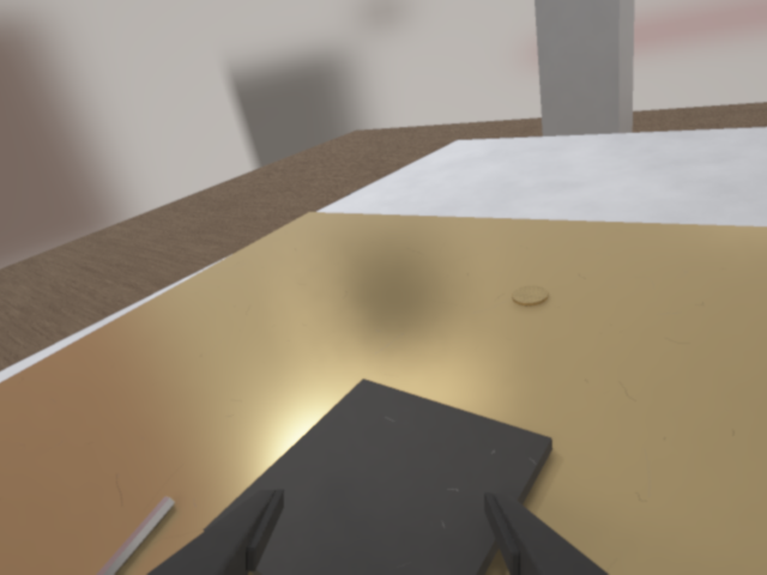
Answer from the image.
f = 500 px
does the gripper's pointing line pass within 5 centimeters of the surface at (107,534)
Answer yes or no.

no

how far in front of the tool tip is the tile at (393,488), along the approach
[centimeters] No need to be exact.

Around 2 centimeters forward.

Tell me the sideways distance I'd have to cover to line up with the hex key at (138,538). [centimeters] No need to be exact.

8 centimeters to the left, more or less.

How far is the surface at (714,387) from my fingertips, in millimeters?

My estimate: 129 millimeters.

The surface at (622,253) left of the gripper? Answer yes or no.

no

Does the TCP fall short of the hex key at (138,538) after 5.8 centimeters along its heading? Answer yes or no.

no

